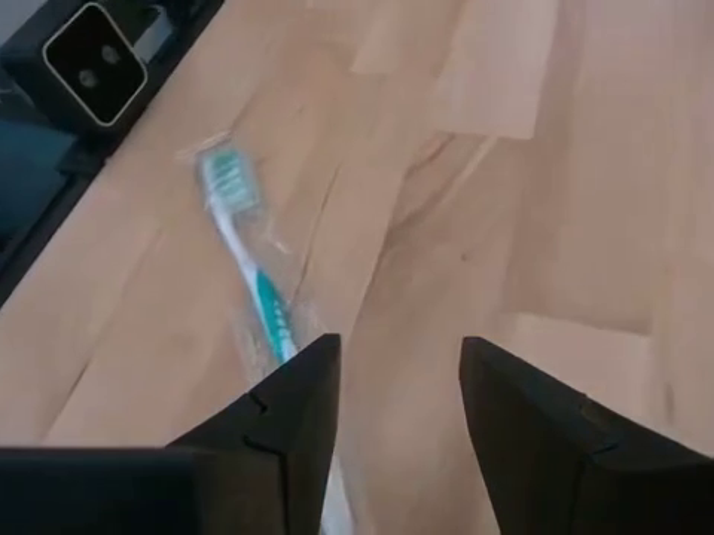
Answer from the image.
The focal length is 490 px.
- depth reading for the brush at (253, 268) (centimeters): 18.6
- lateral correction for the brush at (253, 268): left
